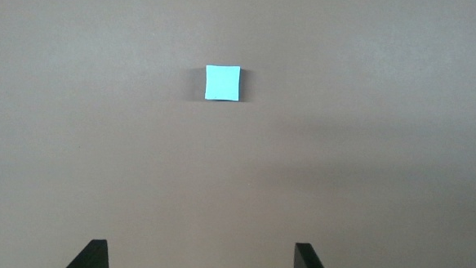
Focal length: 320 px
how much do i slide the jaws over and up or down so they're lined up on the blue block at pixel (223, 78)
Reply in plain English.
Before approaching the blue block at pixel (223, 78), the arm must first move 0.5 inches right and 5.4 inches up.
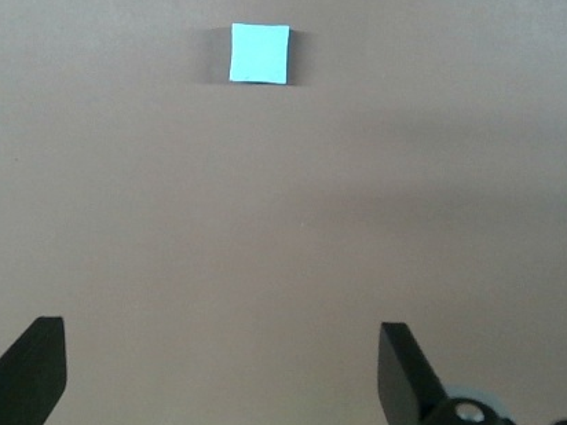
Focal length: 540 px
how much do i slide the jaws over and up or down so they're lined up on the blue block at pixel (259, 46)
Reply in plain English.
Before approaching the blue block at pixel (259, 46), the arm must first move 0.5 inches right and 5.4 inches up.
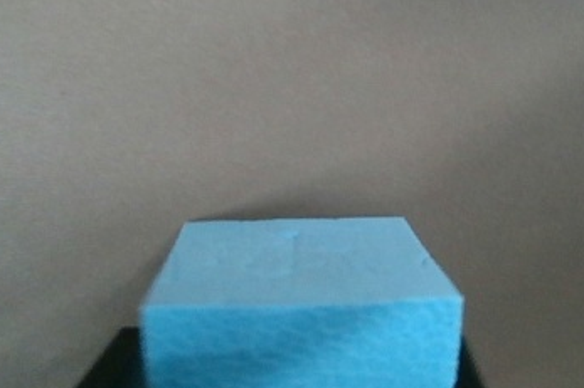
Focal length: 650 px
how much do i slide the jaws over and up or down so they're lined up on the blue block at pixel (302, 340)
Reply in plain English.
Before approaching the blue block at pixel (302, 340), the arm must first move 0.2 inches right and 1.1 inches up.
